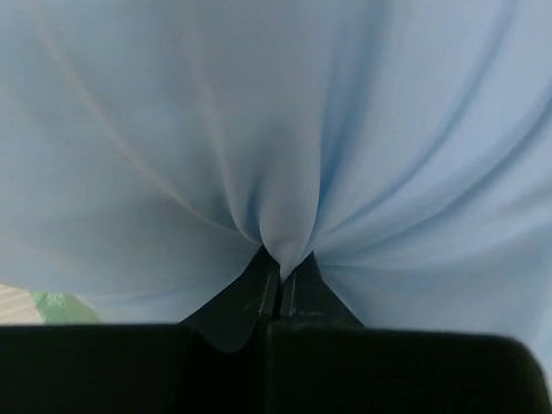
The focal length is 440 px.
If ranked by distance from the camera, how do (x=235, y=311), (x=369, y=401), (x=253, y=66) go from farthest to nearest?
(x=253, y=66) > (x=235, y=311) > (x=369, y=401)

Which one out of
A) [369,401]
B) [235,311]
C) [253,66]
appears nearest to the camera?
[369,401]

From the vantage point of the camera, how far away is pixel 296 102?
0.171 metres

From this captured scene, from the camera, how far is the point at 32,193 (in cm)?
17.3

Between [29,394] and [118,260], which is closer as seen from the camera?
[29,394]

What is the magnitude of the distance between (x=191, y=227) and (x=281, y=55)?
7.7 centimetres

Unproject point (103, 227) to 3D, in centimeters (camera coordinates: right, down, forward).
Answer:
(-6.8, 0.8, 17.7)

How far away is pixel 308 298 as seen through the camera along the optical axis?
95 millimetres

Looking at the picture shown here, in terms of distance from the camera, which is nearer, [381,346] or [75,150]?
[381,346]

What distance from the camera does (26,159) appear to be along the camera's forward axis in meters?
0.171

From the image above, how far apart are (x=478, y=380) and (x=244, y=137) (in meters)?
0.149

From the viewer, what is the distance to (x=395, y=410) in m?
0.030

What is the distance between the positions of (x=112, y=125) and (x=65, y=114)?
0.018 meters

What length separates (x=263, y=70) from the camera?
0.171 m

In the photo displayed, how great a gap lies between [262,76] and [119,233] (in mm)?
84

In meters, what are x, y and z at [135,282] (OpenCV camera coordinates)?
(-0.057, 0.030, 0.180)

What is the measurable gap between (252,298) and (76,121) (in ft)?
0.379

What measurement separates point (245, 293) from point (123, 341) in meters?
0.065

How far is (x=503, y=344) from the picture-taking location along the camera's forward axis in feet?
0.109

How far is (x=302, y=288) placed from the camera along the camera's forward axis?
0.331ft

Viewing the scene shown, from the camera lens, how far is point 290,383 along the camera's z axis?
3.3 cm

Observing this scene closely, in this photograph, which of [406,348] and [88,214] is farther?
[88,214]

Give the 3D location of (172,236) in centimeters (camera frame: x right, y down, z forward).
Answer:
(-4.1, 1.2, 17.8)
